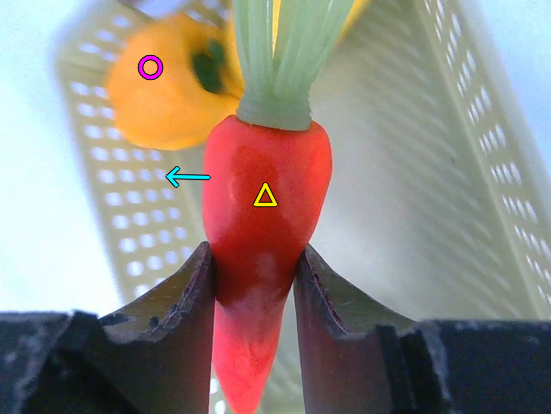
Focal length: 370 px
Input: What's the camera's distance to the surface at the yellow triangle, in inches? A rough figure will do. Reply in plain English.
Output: Looking through the camera, the surface at the yellow triangle is about 4 inches away.
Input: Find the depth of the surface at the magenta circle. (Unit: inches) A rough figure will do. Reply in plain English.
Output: From the lens, the surface at the magenta circle is about 8 inches away.
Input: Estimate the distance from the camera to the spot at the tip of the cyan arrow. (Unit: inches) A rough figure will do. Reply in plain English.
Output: The z-distance from the camera to the spot at the tip of the cyan arrow is 11 inches.
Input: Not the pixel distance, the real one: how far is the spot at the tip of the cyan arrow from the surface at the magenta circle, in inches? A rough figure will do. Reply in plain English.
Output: The distance from the spot at the tip of the cyan arrow to the surface at the magenta circle is 4 inches.
